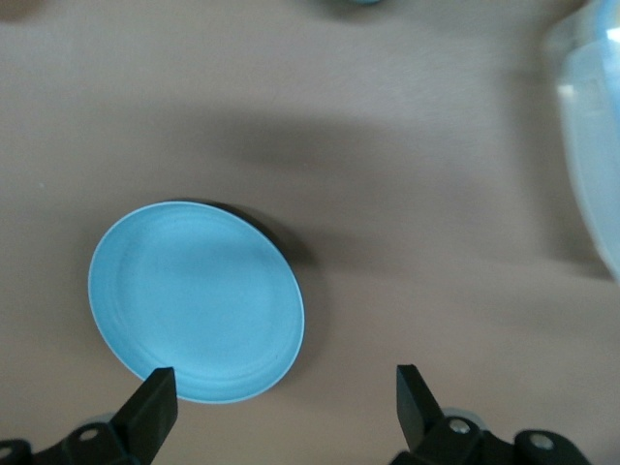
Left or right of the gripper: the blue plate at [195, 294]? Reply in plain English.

Should be left.

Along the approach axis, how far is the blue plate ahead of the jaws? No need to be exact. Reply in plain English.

186 millimeters in the pointing direction.

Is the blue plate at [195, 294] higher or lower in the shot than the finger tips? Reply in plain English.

In the shot, the blue plate at [195, 294] appears higher than the finger tips.

